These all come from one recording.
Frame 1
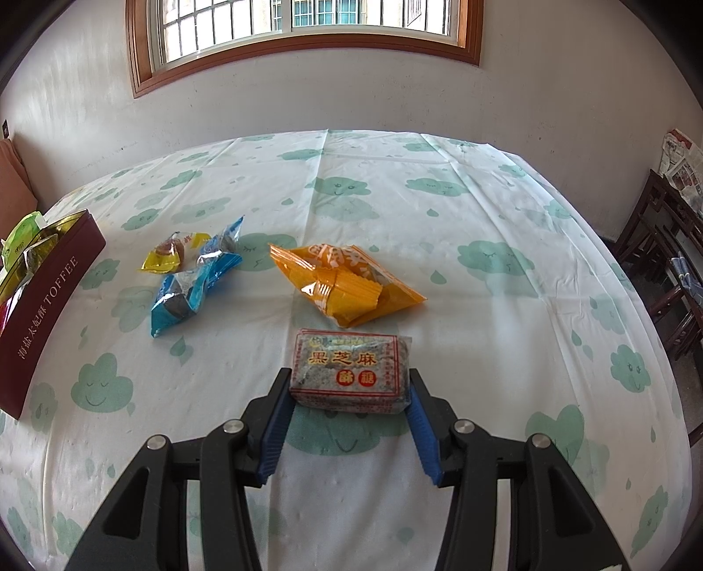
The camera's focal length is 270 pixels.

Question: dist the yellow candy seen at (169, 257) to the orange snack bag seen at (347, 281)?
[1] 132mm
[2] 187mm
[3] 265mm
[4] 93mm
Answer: 1

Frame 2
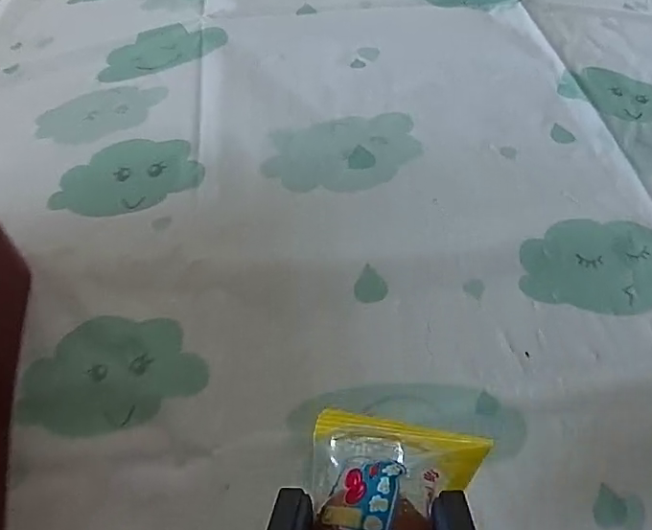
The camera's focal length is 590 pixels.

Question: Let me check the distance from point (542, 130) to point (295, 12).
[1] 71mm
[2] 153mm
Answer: 2

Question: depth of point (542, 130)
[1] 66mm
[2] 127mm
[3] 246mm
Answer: 3

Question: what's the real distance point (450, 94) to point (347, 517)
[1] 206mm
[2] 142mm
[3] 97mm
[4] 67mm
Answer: 1

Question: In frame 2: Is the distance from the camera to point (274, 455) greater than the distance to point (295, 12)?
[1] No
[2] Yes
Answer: 1

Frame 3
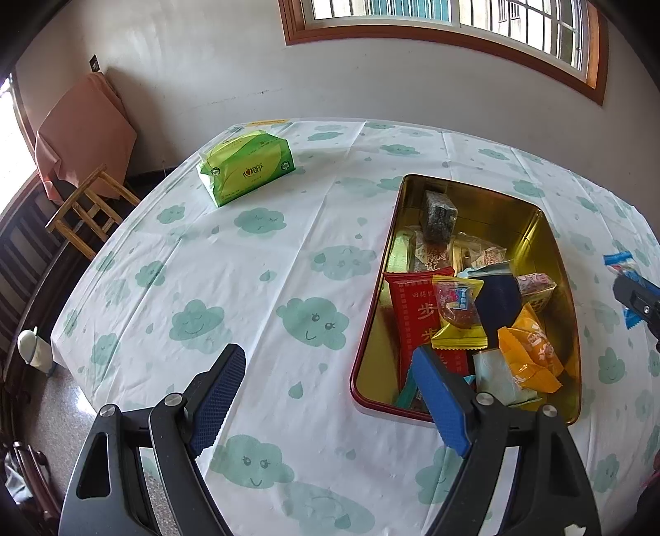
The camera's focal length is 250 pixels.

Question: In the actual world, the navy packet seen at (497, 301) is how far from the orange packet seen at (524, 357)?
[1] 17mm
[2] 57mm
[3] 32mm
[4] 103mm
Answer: 2

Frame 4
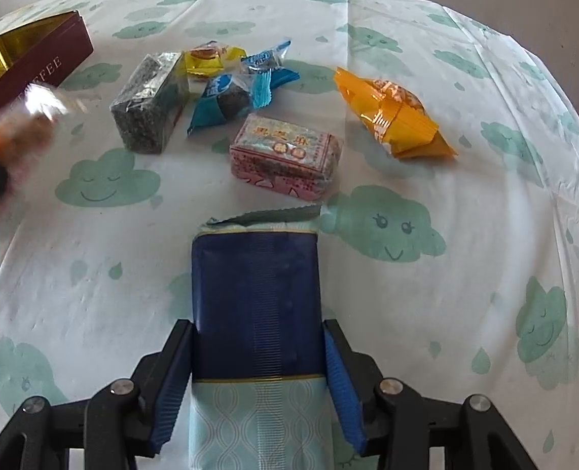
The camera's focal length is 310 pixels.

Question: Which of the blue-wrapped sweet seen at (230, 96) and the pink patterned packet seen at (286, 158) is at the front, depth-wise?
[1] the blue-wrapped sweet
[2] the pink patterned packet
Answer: 2

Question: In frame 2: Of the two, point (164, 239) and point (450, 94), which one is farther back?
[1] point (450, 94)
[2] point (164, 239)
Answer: 1

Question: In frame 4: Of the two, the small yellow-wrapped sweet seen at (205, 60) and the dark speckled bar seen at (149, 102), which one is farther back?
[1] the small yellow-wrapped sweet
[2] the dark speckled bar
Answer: 1

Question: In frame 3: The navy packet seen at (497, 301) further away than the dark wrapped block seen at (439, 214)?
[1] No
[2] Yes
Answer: 1

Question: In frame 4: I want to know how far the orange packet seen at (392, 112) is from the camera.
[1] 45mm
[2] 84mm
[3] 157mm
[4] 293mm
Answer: 3

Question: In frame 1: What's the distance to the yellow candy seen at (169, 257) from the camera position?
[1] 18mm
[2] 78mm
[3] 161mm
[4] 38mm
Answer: 3

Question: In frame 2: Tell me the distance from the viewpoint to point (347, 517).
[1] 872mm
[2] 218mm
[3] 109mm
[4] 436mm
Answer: 3

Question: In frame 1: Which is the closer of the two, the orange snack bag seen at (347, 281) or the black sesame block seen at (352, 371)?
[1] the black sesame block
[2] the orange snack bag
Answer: 1

